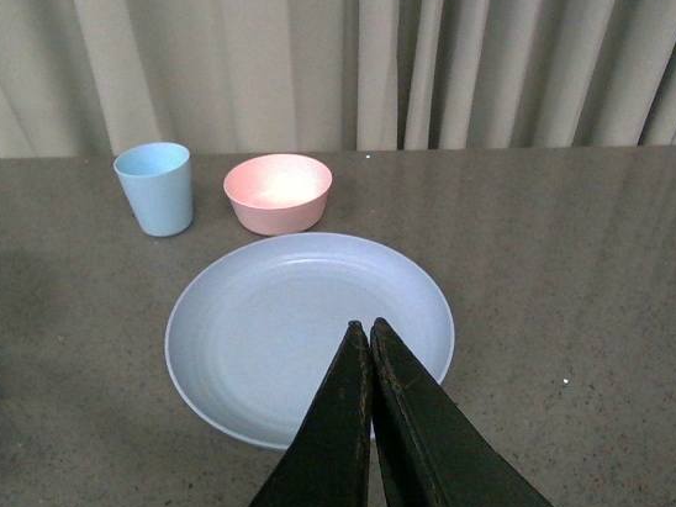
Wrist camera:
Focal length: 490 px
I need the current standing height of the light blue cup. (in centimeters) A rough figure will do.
As it sits, the light blue cup is 8 centimeters tall.
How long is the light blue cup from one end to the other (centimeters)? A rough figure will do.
At its longest, the light blue cup measures roughly 10 centimeters.
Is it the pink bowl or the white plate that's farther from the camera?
Of the pink bowl and the white plate, the one sitting further away is the pink bowl.
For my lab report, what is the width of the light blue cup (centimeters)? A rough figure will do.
Edge to edge, the light blue cup spans 7 centimeters.
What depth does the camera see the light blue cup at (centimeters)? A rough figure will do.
In this image, the depth of the light blue cup is roughly 48 centimeters.
